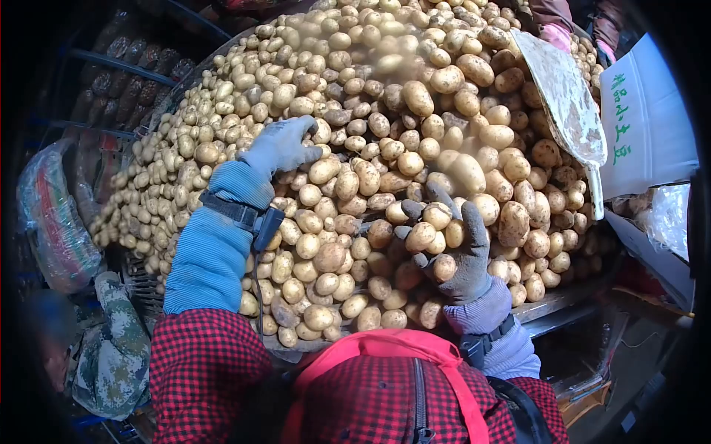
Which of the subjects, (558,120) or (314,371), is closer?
(314,371)

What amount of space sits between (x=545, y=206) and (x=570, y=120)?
0.632ft

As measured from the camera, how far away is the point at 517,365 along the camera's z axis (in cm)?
25.4

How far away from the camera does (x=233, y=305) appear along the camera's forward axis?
256 millimetres

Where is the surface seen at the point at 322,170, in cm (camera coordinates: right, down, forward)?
(-6.2, -9.5, 37.6)

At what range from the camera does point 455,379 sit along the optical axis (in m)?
0.16

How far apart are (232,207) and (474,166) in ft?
1.12

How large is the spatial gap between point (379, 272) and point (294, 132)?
0.28 metres

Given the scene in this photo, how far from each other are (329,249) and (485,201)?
261 mm

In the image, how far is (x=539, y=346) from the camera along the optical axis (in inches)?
19.65

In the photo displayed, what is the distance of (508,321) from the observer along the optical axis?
0.28 meters

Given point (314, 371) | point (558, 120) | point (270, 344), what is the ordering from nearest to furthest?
1. point (314, 371)
2. point (558, 120)
3. point (270, 344)

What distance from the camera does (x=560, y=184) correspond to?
0.29 meters

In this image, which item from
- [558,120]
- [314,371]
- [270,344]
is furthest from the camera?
[270,344]

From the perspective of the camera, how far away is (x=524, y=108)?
0.28 meters

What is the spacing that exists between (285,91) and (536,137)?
486 mm

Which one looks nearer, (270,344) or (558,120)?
(558,120)

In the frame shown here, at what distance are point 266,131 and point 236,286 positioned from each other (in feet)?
0.77

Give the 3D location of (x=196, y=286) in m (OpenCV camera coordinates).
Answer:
(-0.205, 0.075, 0.224)

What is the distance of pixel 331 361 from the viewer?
19.8 cm

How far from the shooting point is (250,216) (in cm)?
27.5

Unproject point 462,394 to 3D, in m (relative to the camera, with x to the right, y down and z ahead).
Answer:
(0.087, 0.141, 0.138)
